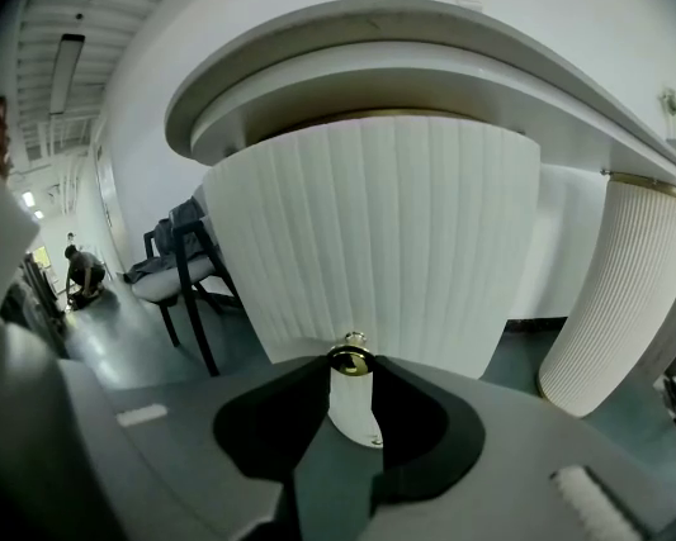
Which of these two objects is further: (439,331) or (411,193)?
(439,331)

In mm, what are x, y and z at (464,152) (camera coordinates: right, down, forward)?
(59, -55, 68)

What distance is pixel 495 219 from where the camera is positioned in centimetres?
8.2

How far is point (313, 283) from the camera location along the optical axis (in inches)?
4.32

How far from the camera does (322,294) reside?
4.36 inches

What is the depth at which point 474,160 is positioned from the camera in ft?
0.227

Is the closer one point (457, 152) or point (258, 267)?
point (457, 152)

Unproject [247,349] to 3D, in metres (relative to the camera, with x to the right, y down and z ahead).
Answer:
(-0.435, 0.379, 0.848)

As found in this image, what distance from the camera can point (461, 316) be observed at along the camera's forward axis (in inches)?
4.06

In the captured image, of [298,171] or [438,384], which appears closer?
[438,384]

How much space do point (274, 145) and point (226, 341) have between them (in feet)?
3.567

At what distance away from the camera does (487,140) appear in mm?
64

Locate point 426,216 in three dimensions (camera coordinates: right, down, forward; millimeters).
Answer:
(43, -26, 83)

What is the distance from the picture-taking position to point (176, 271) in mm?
657

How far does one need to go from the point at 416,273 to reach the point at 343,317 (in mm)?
50

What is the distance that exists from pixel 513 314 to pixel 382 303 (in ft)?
3.030

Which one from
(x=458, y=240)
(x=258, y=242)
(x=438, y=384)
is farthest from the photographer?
(x=258, y=242)

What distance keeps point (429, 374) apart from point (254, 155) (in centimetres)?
14.3

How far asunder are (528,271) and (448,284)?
30.51 inches

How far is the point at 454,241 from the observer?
87 mm

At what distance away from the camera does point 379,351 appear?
0.114 meters

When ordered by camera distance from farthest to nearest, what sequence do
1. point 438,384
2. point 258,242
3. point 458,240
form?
point 258,242 > point 458,240 > point 438,384

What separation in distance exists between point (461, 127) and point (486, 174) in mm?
27
